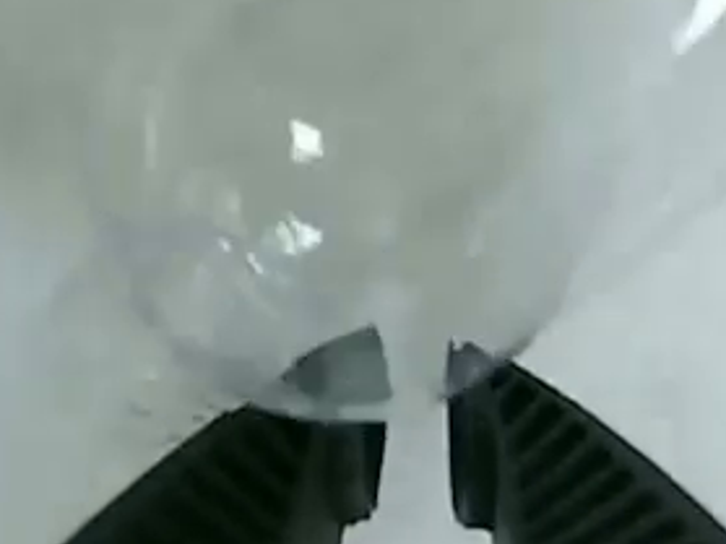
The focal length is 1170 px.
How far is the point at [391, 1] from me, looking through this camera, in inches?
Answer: 4.6
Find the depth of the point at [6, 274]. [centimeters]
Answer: 13.8
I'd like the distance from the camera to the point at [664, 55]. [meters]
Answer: 0.113
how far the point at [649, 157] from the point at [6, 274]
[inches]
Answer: 2.9
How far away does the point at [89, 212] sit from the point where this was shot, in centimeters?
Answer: 13.3
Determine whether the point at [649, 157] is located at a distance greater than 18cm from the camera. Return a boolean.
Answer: False
